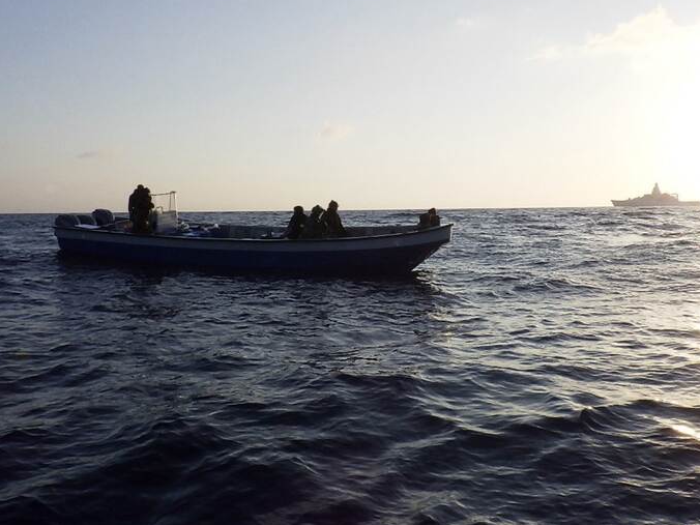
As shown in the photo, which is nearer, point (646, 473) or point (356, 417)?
point (646, 473)

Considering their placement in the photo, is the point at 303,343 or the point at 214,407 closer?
the point at 214,407

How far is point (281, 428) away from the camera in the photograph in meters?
7.04

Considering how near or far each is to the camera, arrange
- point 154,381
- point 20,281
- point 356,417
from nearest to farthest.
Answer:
1. point 356,417
2. point 154,381
3. point 20,281

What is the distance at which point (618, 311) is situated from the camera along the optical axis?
51.1ft

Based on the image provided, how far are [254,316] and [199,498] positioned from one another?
9796 millimetres

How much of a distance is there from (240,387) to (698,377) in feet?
25.2

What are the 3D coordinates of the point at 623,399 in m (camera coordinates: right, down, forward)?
(4.11, 2.05, 8.18)

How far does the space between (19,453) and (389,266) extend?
17.0 m

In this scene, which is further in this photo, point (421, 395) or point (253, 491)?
point (421, 395)

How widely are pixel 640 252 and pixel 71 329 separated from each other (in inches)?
1240

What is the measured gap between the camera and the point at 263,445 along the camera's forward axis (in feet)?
21.2

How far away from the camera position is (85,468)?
584 centimetres

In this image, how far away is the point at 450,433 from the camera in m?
6.91

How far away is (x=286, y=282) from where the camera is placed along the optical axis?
2132 cm

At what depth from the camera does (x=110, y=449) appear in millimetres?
6318

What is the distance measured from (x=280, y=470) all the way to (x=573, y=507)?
9.66 ft

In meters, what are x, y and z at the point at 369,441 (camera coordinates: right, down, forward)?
(0.23, 2.20, 6.65)

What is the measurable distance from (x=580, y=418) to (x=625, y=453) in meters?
0.97

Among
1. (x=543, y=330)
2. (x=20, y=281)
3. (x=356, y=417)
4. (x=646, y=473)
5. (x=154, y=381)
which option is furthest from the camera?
(x=20, y=281)

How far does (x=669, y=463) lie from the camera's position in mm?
6082

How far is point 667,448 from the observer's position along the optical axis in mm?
6424

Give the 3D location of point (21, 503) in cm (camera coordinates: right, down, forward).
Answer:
(-313, 229, 512)
